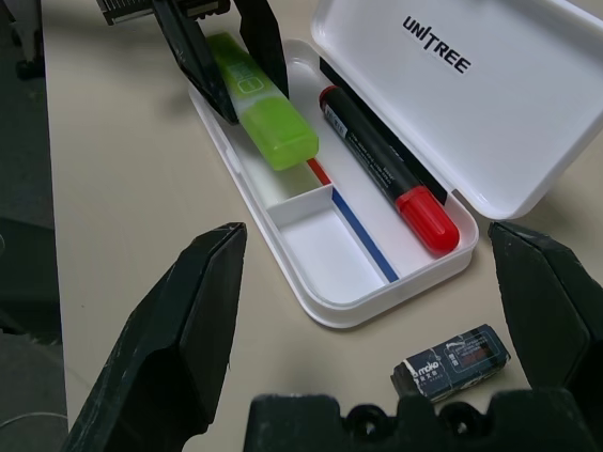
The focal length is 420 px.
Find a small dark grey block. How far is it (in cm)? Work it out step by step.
Location: (455, 361)
Edge pixels: (399, 394), (502, 342)
Size in the image = sqrt((502 - 399)**2 + (394 - 342)**2) = 115 px
Actual size ~ 4.3 cm
Depth = focal length * actual size / size in the image = 420 * 4.3 / 115 = 15.7 cm
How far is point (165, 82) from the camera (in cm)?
27.3
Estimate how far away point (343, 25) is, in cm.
27.1
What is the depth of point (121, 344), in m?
0.074
